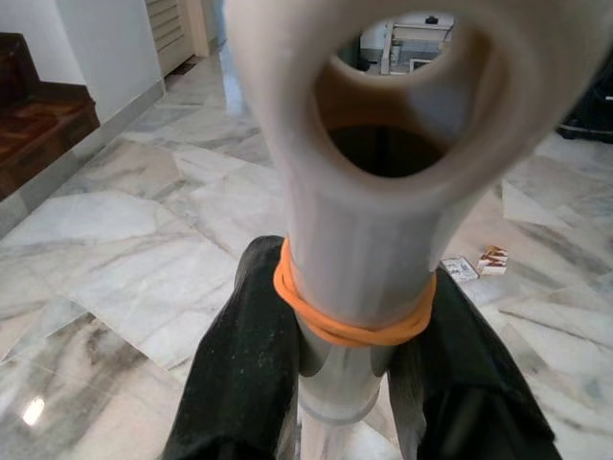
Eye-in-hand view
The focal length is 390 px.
**Question:** Estimate the camera's range to the spot at pixel [554, 365]. Measure in m.
**Answer:** 0.887 meters

**Question:** Is the spot at pixel [80, 261] less than 0.69 meters out from the lens?
**Answer:** no

**Question:** please estimate depth for the spot at pixel [512, 96]
Measure in m.
**Answer:** 0.055 meters

